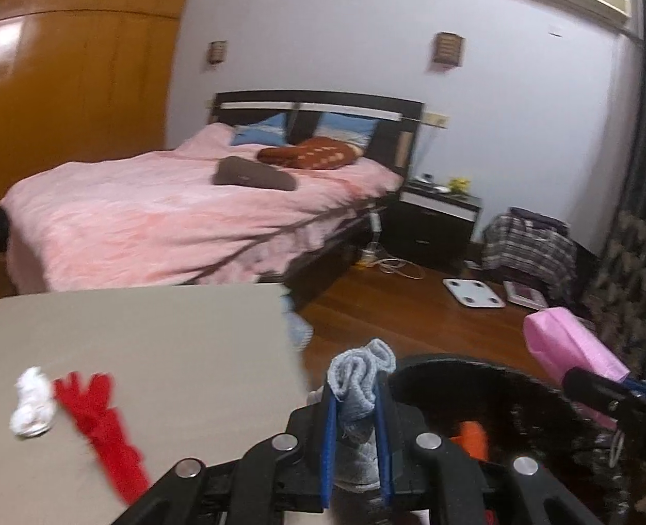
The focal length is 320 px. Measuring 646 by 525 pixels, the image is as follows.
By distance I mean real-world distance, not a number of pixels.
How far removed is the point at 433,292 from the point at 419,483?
1.644m

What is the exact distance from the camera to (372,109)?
203.4 cm

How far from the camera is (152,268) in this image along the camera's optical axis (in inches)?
24.99

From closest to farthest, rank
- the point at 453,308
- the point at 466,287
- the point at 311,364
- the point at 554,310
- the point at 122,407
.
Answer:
the point at 554,310 → the point at 122,407 → the point at 311,364 → the point at 453,308 → the point at 466,287

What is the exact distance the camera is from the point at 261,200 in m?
0.998

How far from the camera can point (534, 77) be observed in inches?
58.31

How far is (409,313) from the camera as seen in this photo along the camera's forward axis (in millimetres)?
1394

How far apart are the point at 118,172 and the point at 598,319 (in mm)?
2722

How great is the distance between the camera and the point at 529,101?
5.103 feet

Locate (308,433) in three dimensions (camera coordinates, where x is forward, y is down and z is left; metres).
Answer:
(0.078, 0.047, 0.005)

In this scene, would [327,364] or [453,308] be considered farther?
[453,308]

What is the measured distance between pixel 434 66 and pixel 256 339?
2.176m

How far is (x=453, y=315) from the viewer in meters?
1.410

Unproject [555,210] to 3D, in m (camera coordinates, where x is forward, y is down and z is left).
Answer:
(1.666, -0.398, -1.520)

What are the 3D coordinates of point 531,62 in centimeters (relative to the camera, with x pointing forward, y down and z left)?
(145.2, -140.7, -131.7)

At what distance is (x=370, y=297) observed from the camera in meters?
1.486

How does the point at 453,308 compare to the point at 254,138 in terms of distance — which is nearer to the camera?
the point at 453,308

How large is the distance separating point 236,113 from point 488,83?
2037mm

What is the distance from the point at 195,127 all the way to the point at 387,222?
2.288 metres

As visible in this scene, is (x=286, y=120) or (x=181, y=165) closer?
(x=181, y=165)

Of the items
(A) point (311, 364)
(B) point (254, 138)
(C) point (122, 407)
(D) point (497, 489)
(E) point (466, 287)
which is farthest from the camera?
(B) point (254, 138)

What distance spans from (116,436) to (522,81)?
2404 millimetres

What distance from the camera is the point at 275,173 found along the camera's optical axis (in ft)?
3.894
